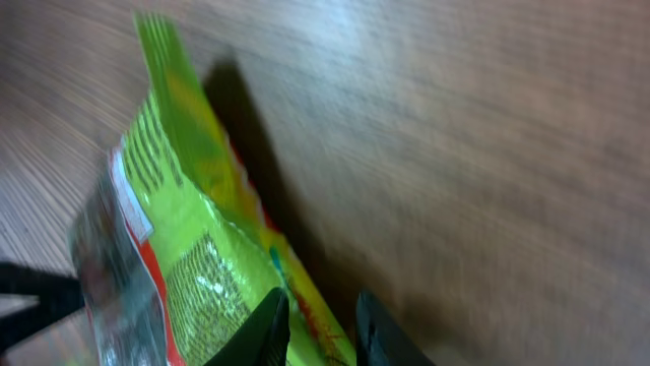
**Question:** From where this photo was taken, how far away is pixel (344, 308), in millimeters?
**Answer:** 115 mm

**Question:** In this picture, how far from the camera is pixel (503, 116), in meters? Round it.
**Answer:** 0.09 m

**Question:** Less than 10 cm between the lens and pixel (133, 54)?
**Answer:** No

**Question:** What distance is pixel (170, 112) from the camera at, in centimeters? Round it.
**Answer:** 12 cm

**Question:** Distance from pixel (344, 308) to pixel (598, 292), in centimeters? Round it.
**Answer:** 7 cm

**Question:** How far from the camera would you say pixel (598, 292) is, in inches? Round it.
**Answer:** 3 in

